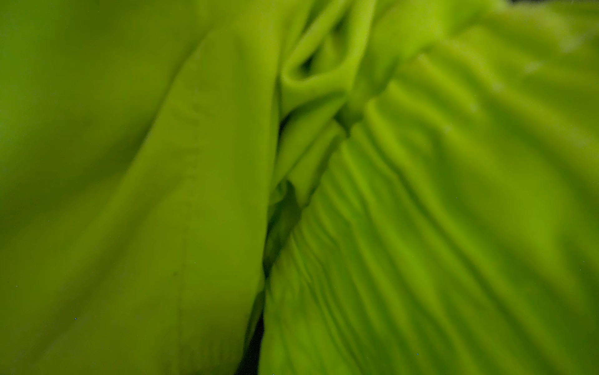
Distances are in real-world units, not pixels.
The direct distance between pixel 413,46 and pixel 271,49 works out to 1.5 inches.
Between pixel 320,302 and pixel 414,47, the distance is 2.9 inches.
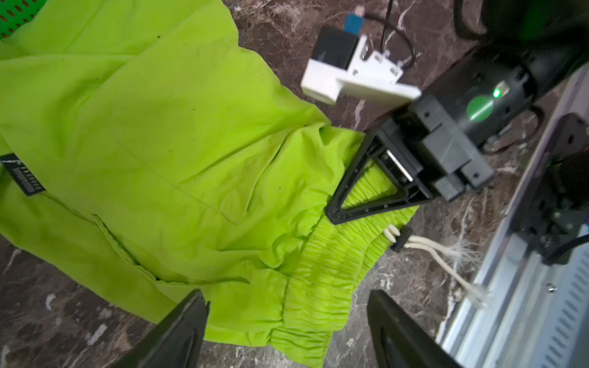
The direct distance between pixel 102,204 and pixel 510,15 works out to 12.0 inches.
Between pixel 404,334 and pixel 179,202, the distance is 6.9 inches.
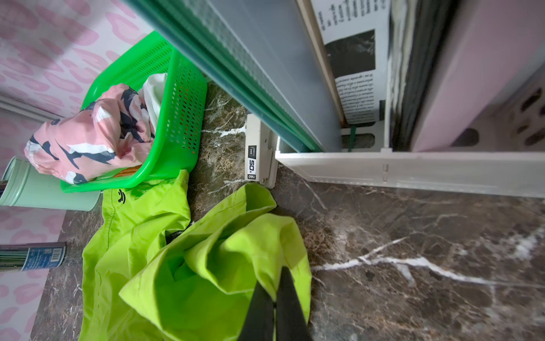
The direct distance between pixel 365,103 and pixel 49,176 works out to 26.5 inches.
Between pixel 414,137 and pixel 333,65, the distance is 3.0 inches.
